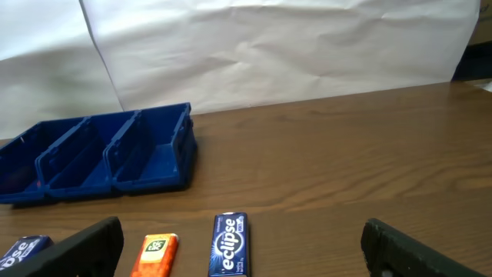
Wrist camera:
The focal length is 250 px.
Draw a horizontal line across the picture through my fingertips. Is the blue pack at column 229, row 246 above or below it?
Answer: below
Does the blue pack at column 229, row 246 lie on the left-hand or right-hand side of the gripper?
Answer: left
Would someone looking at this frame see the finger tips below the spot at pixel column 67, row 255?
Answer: no
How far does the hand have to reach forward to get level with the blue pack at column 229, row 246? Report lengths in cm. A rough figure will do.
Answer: ~11 centimetres
